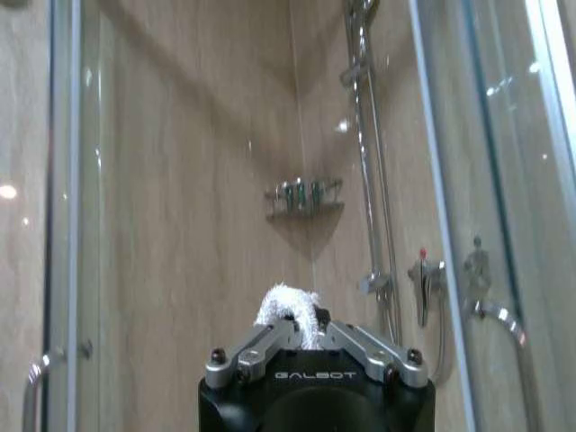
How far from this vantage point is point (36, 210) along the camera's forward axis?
801 mm

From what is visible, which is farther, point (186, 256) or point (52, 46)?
point (186, 256)

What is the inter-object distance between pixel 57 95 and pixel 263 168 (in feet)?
2.62

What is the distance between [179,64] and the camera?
109.8cm

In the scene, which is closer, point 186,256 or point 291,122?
point 186,256

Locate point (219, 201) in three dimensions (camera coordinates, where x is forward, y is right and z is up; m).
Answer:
(1.110, -0.272, 0.063)

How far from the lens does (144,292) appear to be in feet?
3.01

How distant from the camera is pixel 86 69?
1.703 ft

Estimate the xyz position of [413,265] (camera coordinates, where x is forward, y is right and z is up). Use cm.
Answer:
(88.7, 37.1, -9.5)

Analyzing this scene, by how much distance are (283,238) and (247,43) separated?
66.7 centimetres

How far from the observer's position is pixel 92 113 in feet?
1.74

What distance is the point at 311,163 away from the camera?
4.294 feet

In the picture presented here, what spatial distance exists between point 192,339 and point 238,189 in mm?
449

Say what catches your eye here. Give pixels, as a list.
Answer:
- towel [288,304]

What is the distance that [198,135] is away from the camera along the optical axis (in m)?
1.10

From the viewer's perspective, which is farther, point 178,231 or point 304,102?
point 304,102

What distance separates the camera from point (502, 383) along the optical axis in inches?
14.22

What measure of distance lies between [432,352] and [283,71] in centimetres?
107.6
